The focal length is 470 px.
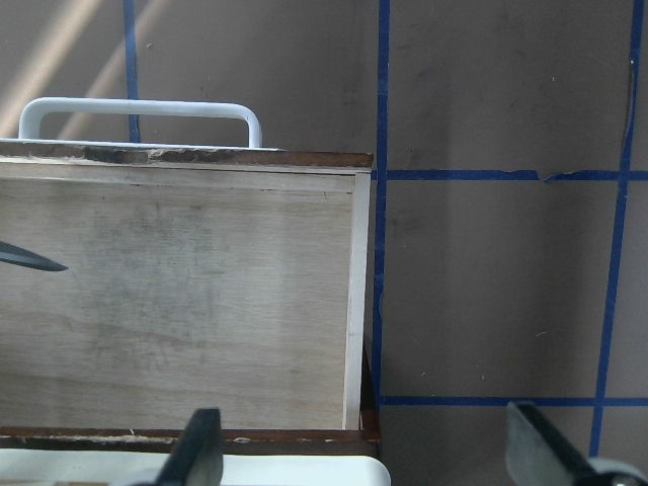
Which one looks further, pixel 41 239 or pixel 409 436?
pixel 409 436

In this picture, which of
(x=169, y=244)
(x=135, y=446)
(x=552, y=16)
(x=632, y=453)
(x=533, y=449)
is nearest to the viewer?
(x=533, y=449)

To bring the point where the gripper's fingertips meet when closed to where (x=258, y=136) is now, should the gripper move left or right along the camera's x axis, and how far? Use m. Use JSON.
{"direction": "left", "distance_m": 0.057}

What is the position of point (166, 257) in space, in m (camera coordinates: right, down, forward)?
(-0.122, 0.010, 0.361)

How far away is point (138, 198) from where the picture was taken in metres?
0.359

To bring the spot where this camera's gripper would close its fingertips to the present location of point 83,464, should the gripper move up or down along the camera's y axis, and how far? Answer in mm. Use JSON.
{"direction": "down", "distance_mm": 71}

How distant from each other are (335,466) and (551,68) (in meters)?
0.397

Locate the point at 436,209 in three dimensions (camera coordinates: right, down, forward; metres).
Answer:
(0.110, -0.036, 0.465)

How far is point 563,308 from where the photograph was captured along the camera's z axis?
47.8 centimetres

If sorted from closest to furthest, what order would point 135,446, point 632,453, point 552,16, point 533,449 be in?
point 533,449 → point 135,446 → point 552,16 → point 632,453

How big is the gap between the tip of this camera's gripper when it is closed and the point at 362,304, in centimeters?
16.1

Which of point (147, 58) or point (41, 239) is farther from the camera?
point (147, 58)

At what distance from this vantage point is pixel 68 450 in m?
0.285

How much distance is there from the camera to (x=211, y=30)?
0.444 meters

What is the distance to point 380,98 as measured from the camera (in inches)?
17.70

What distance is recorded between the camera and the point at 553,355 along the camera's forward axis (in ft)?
1.596

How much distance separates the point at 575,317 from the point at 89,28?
0.556 metres

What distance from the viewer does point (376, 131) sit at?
455mm

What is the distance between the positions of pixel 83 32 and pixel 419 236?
37.9 cm

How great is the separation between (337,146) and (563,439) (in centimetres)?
37.1

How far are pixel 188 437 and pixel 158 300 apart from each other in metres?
0.255

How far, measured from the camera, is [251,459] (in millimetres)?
284

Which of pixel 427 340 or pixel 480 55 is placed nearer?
pixel 480 55

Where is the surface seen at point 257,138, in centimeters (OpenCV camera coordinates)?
(-4.6, -7.2, 31.9)

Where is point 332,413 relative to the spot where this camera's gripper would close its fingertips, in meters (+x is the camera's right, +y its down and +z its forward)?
(-0.007, 0.074, 0.207)

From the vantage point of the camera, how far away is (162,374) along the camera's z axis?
366mm

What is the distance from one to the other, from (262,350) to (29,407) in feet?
0.627
